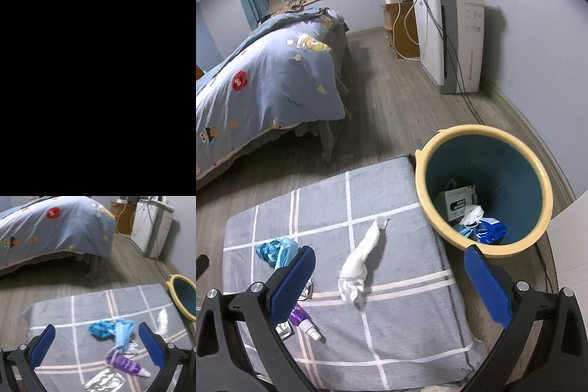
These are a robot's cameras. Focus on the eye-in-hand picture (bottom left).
What's the as-the-crow-flies distance from the crumpled blue wrapper at pixel <102, 330> to the white crumpled tissue at pixel <163, 319>? Roughly is fine.
218 mm.
Who's farther from the camera here, the white crumpled tissue at pixel <163, 319> or the purple tube at pixel <127, 364>?
The white crumpled tissue.
If you measured from the camera, would the light blue face mask at pixel <123, 333> or the wooden cabinet at pixel <122, 216> be closer?
The light blue face mask.
